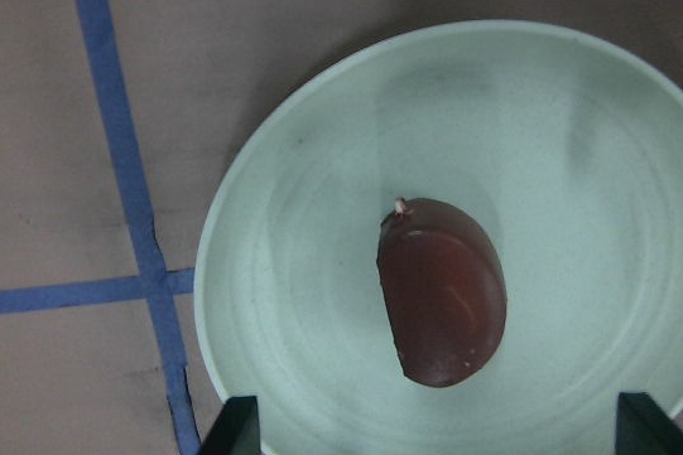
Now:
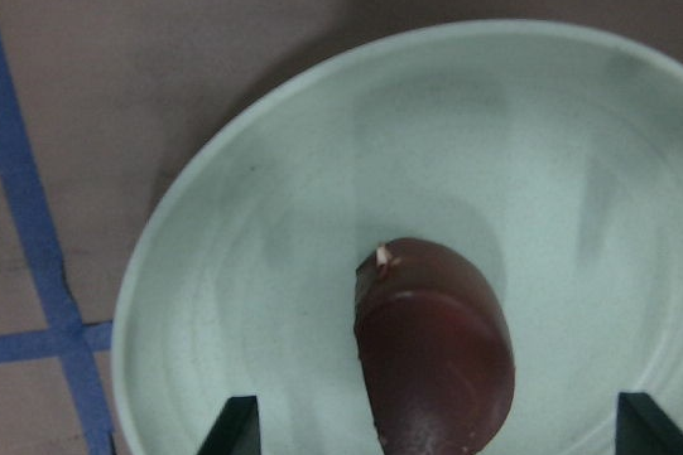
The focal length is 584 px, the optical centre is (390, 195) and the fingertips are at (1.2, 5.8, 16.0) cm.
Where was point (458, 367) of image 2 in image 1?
[458, 291]
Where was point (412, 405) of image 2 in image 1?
[422, 324]
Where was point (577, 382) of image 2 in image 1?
[571, 330]
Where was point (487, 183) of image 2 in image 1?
[485, 155]
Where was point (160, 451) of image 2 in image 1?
[227, 372]
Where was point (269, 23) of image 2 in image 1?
[313, 31]
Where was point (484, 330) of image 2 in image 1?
[478, 263]
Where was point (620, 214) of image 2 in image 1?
[597, 181]
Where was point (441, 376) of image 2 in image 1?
[445, 298]
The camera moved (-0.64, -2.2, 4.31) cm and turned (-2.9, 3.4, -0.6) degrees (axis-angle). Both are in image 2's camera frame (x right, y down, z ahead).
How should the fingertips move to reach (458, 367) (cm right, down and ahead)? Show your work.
Match in image 1: (458, 291)
Lens distortion: small
Corrected for the turn = (458, 291) rotated by (2.9, -3.4, 0.6) degrees = (422, 261)
Shift in y = 261 - 367 = -106 px
Pixels from centre = 261 - 195 = 66 px
Depth = (focal length × move down - pixels from centre × move ahead) / shift = (584 × (-2.2) - 66 × 4.31) / (-106) = (-1284.8 - 284.46) / (-106) = -1569.26 / (-106) = 14.8 cm
Right of the camera = (x - centre x) × depth / focal length = (458 - 390) × 14.8 / 584 = 1.7 cm
Down from the camera = (y - centre y) × depth / focal length = (367 - 195) × 14.8 / 584 = 4.4 cm
Offset = (right, down, depth) - fingertips = (1.7, 4.4, 14.8) - (1.2, 5.8, 16.0) = (0.5, -1.4, -1.2) cm
Would the fingertips close on that exact spot? maybe
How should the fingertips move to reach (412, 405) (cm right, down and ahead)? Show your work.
Match in image 1: (422, 324)
Lens distortion: small
Corrected for the turn = (422, 324) rotated by (2.9, -3.4, 0.6) degrees = (386, 293)
Shift in y = 293 - 405 = -112 px
Pixels from centre = 293 - 195 = 98 px
Depth = (focal length × move down - pixels from centre × move ahead) / shift = (584 × (-2.2) - 98 × 4.31) / (-112) = (-1284.8 - 422.38) / (-112) = -1707.18 / (-112) = 15.2 cm
Right of the camera = (x - centre x) × depth / focal length = (412 - 390) × 15.2 / 584 = 0.6 cm
Down from the camera = (y - centre y) × depth / focal length = (405 - 195) × 15.2 / 584 = 5.5 cm
Offset = (right, down, depth) - fingertips = (0.6, 5.5, 15.2) - (1.2, 5.8, 16.0) = (-0.6, -0.3, -0.8) cm
Would the fingertips close on that exact spot? yes
